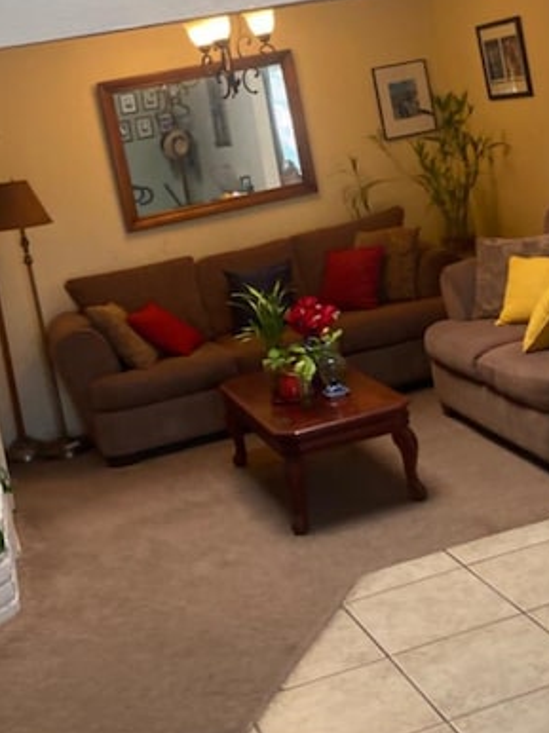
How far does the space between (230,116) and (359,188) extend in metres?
0.93

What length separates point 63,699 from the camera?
11.8ft

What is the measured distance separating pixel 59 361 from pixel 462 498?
240 cm

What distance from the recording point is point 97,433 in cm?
589

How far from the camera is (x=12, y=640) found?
4067 mm

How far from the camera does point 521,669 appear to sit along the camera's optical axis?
324 cm

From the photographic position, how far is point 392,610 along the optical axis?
3737mm

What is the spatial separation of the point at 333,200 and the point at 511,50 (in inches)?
58.2

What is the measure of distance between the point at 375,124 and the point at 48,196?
6.77 feet

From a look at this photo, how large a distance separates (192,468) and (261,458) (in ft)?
1.16

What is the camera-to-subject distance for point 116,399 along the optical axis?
5.78 meters

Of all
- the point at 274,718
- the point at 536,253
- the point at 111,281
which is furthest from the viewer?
the point at 111,281

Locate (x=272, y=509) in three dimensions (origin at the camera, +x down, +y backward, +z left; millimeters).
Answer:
(583, -4834, 6)

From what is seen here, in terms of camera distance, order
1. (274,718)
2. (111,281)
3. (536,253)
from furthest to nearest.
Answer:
(111,281) → (536,253) → (274,718)

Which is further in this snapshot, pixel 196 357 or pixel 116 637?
pixel 196 357

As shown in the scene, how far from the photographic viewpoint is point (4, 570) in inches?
167

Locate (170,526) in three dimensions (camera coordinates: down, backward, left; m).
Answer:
(0.65, -4.87, 0.43)

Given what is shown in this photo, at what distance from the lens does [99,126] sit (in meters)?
6.40

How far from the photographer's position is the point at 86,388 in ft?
19.4

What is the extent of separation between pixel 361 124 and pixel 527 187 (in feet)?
3.76

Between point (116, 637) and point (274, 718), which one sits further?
point (116, 637)

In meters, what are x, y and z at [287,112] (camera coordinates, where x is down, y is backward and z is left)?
(-1.54, -6.71, -0.08)

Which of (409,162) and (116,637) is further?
(409,162)
